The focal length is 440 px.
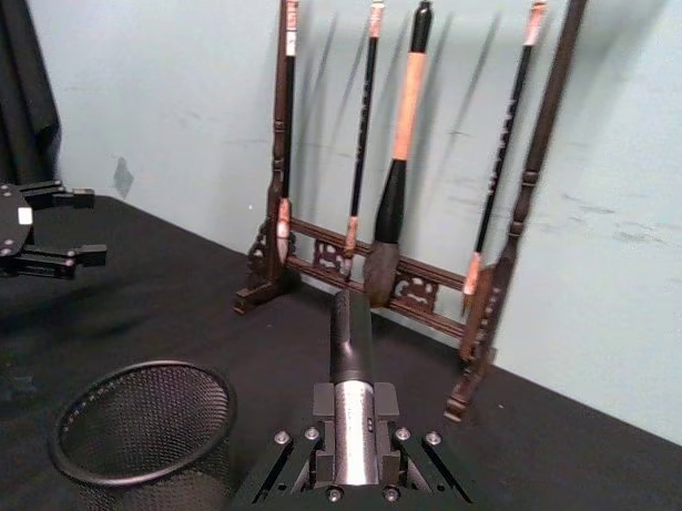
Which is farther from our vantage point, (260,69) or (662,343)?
(260,69)

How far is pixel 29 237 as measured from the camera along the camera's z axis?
33.7cm

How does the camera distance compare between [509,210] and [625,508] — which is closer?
[625,508]

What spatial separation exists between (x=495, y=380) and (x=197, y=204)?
490 mm

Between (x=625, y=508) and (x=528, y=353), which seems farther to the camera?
(x=528, y=353)

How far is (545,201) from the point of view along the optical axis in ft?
1.227

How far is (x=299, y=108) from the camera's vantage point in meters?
0.499

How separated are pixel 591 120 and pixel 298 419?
1.078 feet

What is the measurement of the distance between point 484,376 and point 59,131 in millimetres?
948

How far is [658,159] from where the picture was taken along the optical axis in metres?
0.320

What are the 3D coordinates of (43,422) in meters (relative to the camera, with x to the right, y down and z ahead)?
(-0.224, 0.126, 0.321)

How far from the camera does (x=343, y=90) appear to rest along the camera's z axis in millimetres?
461

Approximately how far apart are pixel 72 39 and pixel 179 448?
802 mm

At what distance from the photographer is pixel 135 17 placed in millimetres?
640

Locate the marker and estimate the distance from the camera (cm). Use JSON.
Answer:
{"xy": [352, 363], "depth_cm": 16.1}

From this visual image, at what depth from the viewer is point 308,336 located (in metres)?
0.460

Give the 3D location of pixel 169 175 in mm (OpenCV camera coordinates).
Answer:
(-278, -129, 700)

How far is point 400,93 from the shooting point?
42.4cm
